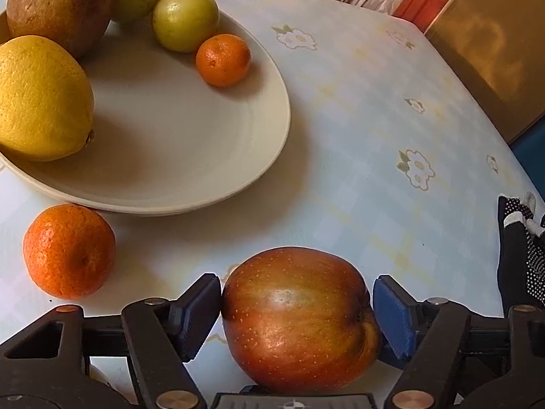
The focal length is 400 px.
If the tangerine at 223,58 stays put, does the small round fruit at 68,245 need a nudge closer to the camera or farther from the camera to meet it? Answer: farther
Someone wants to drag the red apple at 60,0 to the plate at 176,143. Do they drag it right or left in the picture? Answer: right
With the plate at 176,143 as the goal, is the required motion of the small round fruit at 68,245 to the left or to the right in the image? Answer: right
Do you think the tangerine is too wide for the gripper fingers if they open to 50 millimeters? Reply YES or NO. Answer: NO
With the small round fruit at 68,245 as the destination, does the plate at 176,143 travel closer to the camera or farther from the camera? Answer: closer
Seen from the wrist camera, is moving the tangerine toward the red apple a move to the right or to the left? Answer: left
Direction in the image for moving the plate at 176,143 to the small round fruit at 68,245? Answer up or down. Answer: down
